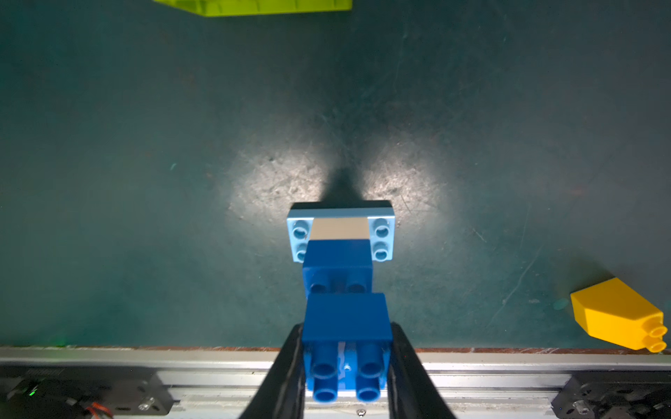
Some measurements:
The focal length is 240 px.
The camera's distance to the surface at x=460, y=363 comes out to 22.1 cm.
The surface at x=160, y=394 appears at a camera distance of 24.1 cm.
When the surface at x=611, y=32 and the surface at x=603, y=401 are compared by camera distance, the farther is the surface at x=603, y=401.
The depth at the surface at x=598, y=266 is 16.4 cm.
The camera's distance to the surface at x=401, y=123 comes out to 12.3 cm.
